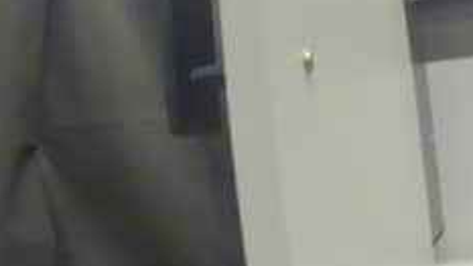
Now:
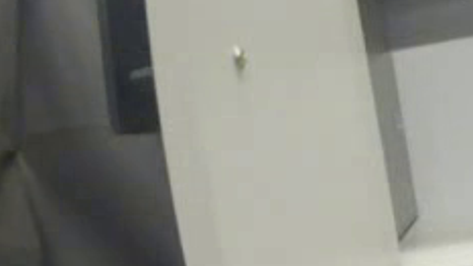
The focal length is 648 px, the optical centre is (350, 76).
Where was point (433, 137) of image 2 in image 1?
[464, 150]
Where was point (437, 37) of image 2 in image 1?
out of view
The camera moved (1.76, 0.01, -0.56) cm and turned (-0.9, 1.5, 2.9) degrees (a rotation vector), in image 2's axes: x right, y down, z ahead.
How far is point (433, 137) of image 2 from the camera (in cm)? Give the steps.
Same point in image 1: (464, 150)
Lens distortion: too large to triangulate
Estimated depth: about 66.6 cm
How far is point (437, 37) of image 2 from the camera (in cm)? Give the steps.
Same point in image 1: out of view, so can't triangulate
Estimated depth: about 67.2 cm
